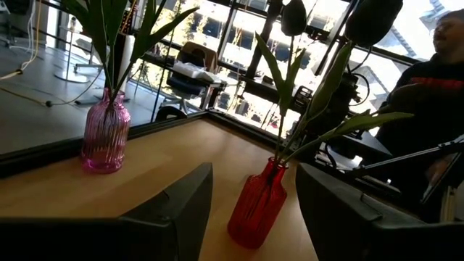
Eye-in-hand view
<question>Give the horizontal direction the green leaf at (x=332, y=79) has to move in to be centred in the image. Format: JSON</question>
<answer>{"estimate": "left"}</answer>
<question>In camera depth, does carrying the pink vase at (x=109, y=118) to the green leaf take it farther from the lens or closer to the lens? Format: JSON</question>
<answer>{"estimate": "closer"}</answer>
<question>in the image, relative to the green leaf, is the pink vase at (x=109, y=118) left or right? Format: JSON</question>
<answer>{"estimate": "left"}</answer>
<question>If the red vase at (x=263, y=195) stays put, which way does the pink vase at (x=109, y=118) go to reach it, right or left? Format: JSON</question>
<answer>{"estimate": "right"}</answer>
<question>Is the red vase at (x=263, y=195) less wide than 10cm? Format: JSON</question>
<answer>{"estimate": true}</answer>
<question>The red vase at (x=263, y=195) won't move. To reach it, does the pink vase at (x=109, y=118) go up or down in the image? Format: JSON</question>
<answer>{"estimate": "down"}</answer>
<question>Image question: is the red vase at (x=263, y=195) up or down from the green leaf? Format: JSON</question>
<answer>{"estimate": "down"}</answer>
